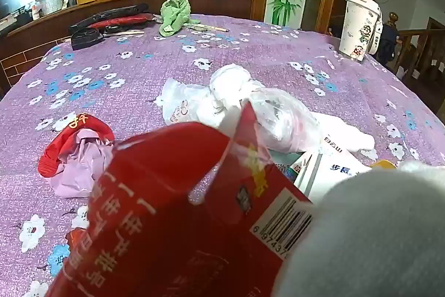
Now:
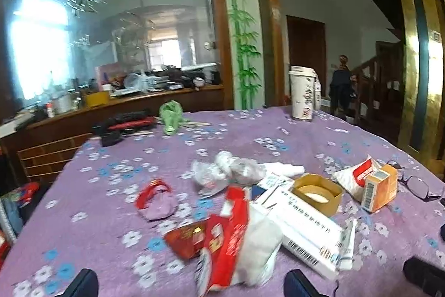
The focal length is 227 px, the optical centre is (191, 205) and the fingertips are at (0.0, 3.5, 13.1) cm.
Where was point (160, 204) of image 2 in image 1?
[81, 169]
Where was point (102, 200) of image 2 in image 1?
[26, 139]
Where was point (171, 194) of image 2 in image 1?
[102, 148]
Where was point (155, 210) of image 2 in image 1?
[68, 180]
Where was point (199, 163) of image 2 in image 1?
[179, 86]
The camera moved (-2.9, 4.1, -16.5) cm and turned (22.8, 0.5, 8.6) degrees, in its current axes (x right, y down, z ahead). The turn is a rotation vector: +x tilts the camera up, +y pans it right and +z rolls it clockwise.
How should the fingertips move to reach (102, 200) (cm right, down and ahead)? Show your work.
Match in image 1: (26, 139)
Lens distortion: too large to triangulate
Estimated depth ≈ 35.0 cm
Right of the camera ≈ -14.4 cm
Down from the camera ≈ -0.9 cm
Offset = (right, down, depth) − fingertips = (-14.4, -0.9, 35.0) − (0.0, 3.5, 13.1) = (-14.4, -4.4, 21.9) cm
Would the fingertips close on that exact spot? no
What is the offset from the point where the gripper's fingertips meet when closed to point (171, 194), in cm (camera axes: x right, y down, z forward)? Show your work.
Match in image 1: (102, 148)
Lens distortion: small
Without the rotation = (102, 148) rotated by (-22.8, -0.5, -8.6) degrees = (100, 253)
Disparity in x = 100 − 171 = -71 px
Pixels from centre = 100 − 191 = -91 px
Depth = (focal length × move right − pixels from centre × move ahead) / disparity = (227 × (-2.9) − (-91) × (-16.5)) / (-71) = (-658.3 − 1501.5) / (-71) = -2159.8 / (-71) = 30.4 cm
Right of the camera = (x − centre x) × depth / focal length = (171 − 191) × 30.4 / 227 = -2.7 cm
Down from the camera = (y − centre y) × depth / focal length = (194 − 205) × 30.4 / 227 = -1.5 cm
Offset = (right, down, depth) − fingertips = (-2.7, -1.5, 30.4) − (0.0, 3.5, 13.1) = (-2.7, -5.0, 17.3) cm
Would the fingertips close on that exact spot? no
